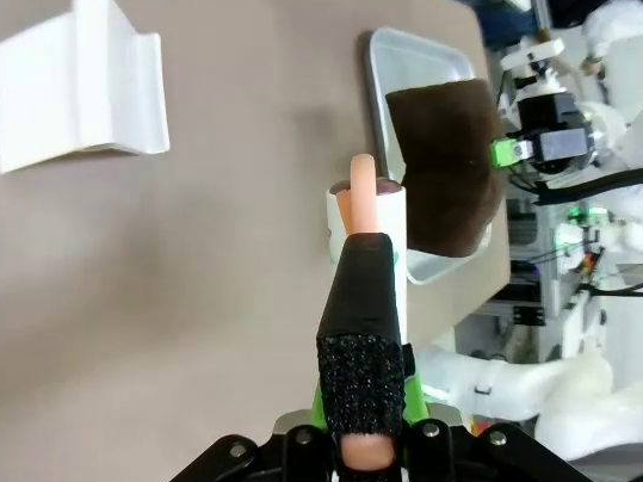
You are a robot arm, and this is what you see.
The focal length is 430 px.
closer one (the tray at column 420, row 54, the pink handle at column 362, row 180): the pink handle
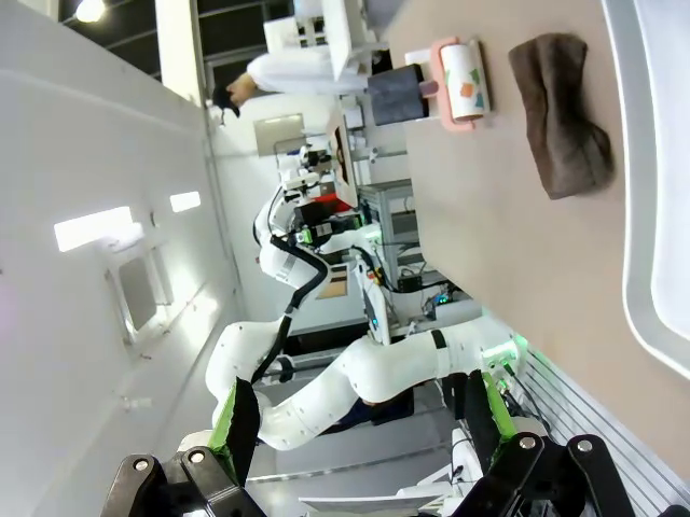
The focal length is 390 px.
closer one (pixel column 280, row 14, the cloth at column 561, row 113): the cloth at column 561, row 113
